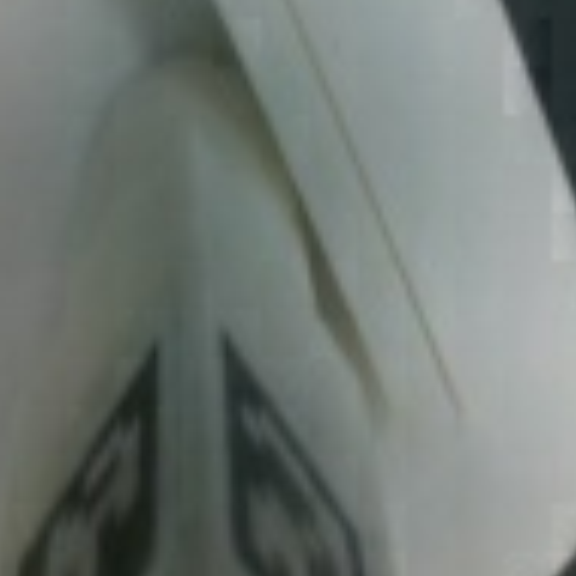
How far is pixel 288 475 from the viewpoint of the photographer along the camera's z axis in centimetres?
7.7

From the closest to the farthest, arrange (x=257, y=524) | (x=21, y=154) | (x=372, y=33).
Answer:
1. (x=257, y=524)
2. (x=372, y=33)
3. (x=21, y=154)

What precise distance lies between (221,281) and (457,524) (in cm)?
5.6

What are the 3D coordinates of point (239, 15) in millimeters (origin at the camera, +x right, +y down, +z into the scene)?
(-6, -17, 108)

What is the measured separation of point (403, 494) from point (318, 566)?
4.8cm

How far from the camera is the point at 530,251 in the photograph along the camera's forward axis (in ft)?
0.39

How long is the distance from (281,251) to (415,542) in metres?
0.03

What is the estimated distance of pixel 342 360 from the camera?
119 millimetres

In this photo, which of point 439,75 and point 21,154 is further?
point 21,154

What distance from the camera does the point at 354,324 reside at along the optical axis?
0.12m

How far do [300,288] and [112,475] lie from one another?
44mm

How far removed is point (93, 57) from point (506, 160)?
57 mm

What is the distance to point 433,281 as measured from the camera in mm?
118

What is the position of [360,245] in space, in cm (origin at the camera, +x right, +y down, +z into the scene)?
(0.9, -0.3, 11.6)

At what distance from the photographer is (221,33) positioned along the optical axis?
0.13 m

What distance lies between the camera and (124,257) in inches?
3.57

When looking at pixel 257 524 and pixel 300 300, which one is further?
pixel 300 300

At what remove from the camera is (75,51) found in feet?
0.43

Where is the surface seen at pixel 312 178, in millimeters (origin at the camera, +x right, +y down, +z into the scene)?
(3, -7, 113)

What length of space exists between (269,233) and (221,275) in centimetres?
3.1

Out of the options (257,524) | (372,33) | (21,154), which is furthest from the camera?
(21,154)

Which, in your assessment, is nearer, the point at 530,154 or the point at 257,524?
the point at 257,524

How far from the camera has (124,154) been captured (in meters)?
0.12
